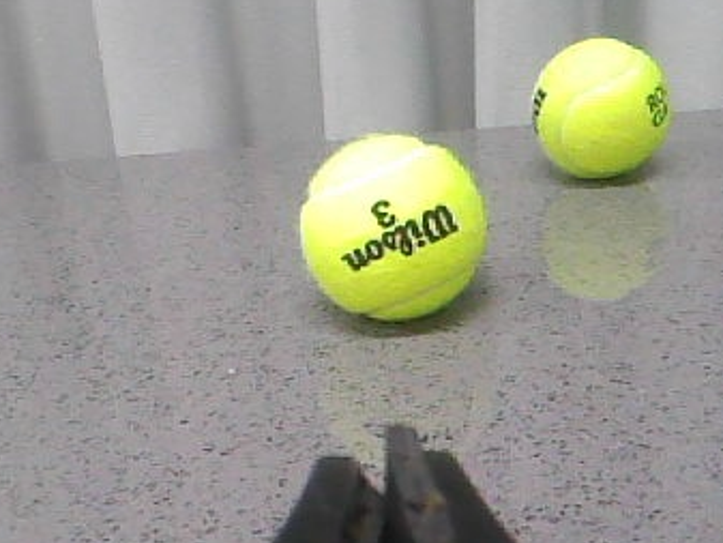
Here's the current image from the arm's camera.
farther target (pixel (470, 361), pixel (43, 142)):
Pixel (43, 142)
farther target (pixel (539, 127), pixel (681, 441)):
Pixel (539, 127)
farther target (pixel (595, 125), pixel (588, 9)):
Pixel (588, 9)
